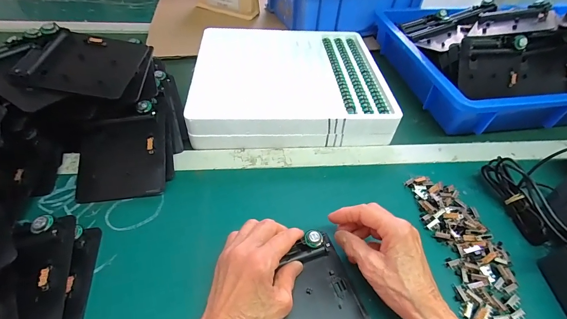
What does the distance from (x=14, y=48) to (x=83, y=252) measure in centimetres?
29.2

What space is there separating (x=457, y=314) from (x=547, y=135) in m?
0.41

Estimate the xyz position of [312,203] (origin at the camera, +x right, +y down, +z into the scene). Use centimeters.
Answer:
(3.9, 5.9, 38.6)

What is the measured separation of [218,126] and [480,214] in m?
0.37

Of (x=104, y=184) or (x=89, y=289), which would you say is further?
(x=104, y=184)

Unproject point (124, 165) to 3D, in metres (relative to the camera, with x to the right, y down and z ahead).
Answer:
(-0.212, 0.008, 0.385)

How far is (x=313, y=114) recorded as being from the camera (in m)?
0.43

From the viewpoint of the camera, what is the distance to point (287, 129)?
1.405 ft

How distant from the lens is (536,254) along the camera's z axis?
1.136ft

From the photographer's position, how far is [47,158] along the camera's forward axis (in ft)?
1.27

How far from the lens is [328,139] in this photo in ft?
1.47

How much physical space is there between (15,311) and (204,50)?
1.443ft

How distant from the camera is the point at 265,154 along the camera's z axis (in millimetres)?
437

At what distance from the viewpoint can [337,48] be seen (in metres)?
0.58

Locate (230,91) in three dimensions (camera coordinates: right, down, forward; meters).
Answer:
(-0.086, -0.109, 0.466)

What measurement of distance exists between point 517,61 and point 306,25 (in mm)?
400

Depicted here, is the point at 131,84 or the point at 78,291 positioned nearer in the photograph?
the point at 78,291

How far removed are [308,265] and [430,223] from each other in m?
0.17

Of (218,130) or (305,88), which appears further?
(305,88)

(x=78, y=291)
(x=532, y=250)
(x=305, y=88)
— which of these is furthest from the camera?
(x=305, y=88)

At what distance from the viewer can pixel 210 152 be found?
1.431 feet

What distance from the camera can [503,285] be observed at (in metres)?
0.31

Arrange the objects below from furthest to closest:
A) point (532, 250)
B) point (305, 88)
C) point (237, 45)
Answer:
point (237, 45) → point (305, 88) → point (532, 250)
